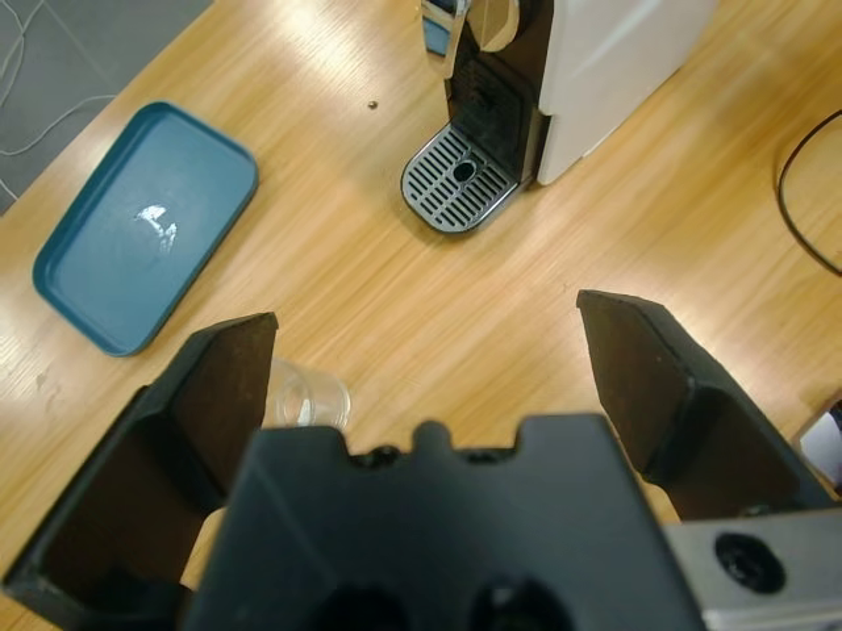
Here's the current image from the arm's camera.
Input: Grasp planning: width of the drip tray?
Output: ~8.4 centimeters.
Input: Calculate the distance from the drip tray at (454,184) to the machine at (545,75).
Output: ~12.6 centimeters.
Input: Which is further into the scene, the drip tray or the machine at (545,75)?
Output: The drip tray.
